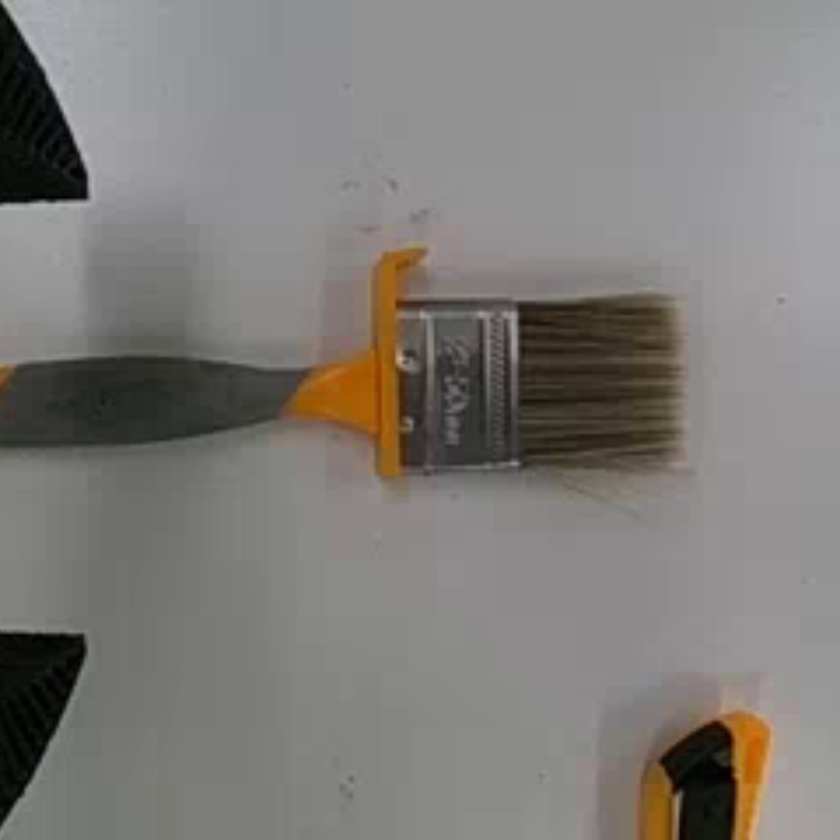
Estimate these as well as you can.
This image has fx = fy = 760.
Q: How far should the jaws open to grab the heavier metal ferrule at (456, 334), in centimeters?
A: roughly 3.4 cm
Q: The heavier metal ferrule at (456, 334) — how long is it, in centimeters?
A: It measures roughly 4.8 cm.
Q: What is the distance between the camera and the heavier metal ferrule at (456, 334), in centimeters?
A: 21.4 cm.
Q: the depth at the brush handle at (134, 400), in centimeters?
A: 20.6 cm or so.
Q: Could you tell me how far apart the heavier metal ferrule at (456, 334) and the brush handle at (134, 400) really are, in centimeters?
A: It's about 9.1 cm.
